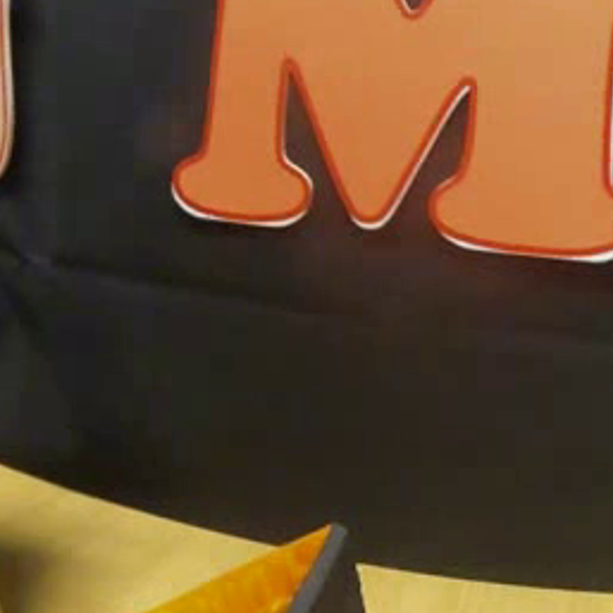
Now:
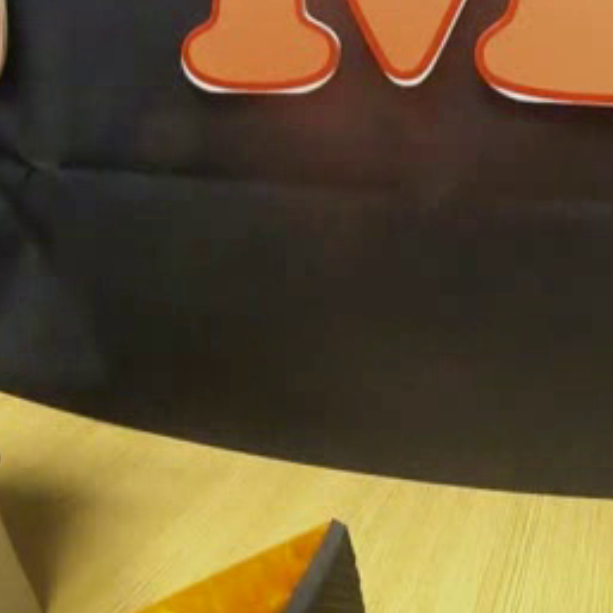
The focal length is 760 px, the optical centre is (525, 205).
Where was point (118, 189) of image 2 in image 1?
[106, 289]
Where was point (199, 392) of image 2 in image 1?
[166, 473]
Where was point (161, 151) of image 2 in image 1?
[146, 259]
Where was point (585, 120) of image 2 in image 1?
[522, 266]
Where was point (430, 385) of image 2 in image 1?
[375, 482]
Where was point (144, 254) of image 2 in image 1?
[126, 348]
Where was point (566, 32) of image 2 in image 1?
[507, 191]
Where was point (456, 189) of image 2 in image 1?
[406, 317]
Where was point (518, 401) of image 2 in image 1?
[453, 501]
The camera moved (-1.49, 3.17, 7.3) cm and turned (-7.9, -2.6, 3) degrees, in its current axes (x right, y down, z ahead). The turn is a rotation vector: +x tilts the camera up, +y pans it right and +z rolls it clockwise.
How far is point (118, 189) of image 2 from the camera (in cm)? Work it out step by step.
Same point in image 1: (106, 289)
Lens distortion: too large to triangulate
Estimated depth ≈ 52.4 cm
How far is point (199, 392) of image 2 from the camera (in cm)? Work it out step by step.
Same point in image 1: (166, 473)
Lens distortion: too large to triangulate
Estimated depth ≈ 58.7 cm
